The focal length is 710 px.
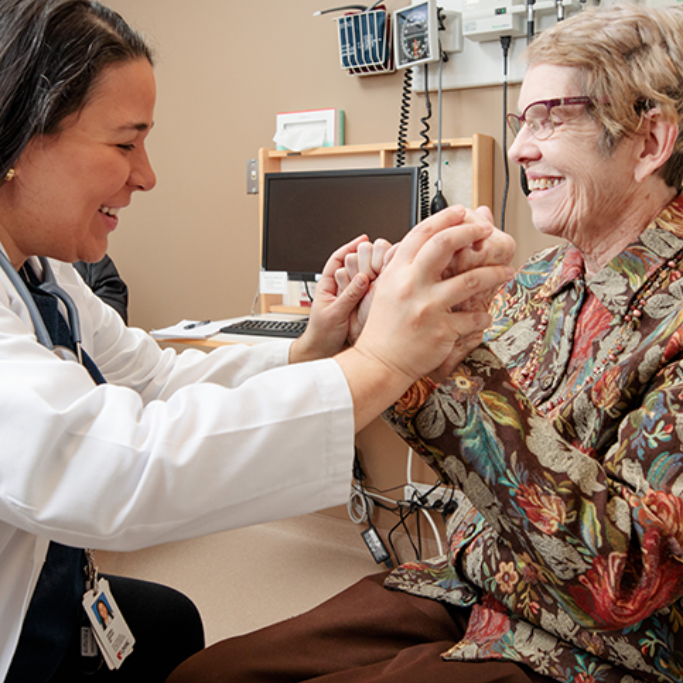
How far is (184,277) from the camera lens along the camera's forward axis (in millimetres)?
3200

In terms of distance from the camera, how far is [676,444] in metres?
0.85

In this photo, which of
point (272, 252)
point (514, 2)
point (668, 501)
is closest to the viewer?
point (668, 501)

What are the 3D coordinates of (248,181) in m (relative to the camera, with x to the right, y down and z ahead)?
(-0.39, -0.67, 2.96)

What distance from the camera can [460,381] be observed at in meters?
0.88

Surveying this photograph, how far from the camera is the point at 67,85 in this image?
868 millimetres

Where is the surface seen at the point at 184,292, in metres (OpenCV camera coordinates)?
(-0.72, -0.23, 3.21)

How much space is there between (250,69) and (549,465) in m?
2.50

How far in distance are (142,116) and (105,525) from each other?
58 cm

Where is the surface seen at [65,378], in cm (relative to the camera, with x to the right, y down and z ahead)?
(-26, 3, 66)

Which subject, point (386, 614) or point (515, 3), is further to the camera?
point (515, 3)

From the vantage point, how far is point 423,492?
2.70m

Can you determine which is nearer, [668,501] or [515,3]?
[668,501]

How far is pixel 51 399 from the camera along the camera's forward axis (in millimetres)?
630

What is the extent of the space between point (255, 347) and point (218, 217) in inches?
75.2

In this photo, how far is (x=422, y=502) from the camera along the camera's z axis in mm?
2679

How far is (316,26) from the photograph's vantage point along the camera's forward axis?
2.71 metres

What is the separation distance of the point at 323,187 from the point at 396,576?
5.44 ft

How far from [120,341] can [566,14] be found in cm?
175

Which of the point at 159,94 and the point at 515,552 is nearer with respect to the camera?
the point at 515,552

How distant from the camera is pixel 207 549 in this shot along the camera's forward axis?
2.64 m

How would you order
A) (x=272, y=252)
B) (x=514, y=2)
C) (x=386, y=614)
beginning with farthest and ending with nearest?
(x=272, y=252) > (x=514, y=2) > (x=386, y=614)

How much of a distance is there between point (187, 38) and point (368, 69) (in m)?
0.97
